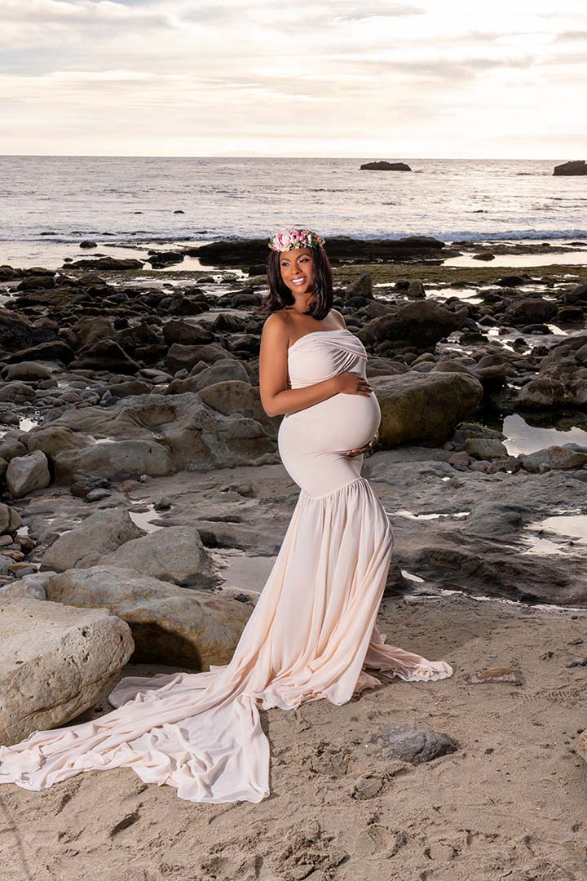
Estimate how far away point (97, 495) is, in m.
8.438
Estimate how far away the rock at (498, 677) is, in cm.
487.9
